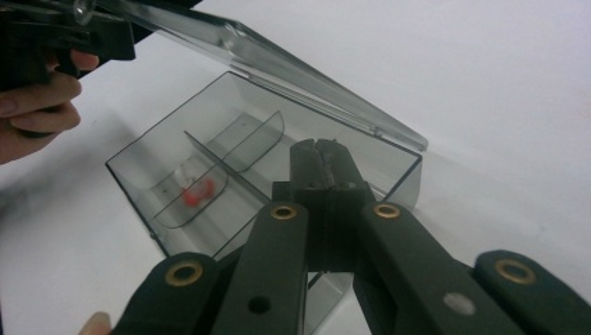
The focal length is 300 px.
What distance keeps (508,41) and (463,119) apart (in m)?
0.101

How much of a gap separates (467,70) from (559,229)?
0.144 m

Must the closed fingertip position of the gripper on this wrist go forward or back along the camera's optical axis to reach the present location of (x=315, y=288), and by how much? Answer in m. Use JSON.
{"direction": "forward", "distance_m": 0.028}

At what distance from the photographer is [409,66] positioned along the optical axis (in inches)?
10.60

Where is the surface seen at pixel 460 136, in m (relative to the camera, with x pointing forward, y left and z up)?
(0.207, -0.114, 0.021)

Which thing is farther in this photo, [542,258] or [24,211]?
[24,211]

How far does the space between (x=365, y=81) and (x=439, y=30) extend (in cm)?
9.6

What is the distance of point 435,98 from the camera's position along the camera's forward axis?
0.236m

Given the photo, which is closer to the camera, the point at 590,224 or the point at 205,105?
the point at 590,224

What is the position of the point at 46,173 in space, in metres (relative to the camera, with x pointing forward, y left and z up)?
(0.320, 0.264, -0.007)

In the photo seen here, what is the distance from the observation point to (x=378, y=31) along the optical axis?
318mm

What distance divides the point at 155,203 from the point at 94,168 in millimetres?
109

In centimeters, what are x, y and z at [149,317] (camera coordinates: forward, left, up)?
(4.7, 2.3, -2.3)

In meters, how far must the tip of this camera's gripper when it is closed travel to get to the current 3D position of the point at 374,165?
0.083

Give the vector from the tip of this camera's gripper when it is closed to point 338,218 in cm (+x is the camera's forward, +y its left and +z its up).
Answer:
(-3.2, -0.3, -0.7)

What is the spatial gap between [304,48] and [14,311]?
0.341m

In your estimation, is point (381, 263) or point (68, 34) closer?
point (381, 263)

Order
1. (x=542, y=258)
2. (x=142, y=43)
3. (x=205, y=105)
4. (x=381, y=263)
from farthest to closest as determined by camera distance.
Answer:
(x=142, y=43) > (x=205, y=105) > (x=542, y=258) > (x=381, y=263)

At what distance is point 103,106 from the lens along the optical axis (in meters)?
0.380

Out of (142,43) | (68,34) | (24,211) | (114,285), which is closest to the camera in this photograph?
(68,34)

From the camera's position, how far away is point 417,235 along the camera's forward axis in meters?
0.064

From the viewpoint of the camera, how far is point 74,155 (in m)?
0.327

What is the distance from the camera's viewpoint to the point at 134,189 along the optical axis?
234mm

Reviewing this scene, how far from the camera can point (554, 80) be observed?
215 millimetres

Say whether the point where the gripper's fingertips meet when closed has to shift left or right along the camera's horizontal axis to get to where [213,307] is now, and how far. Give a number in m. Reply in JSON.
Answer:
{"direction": "left", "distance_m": 0.023}

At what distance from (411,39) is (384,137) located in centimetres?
18.0

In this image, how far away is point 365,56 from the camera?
29.6 cm
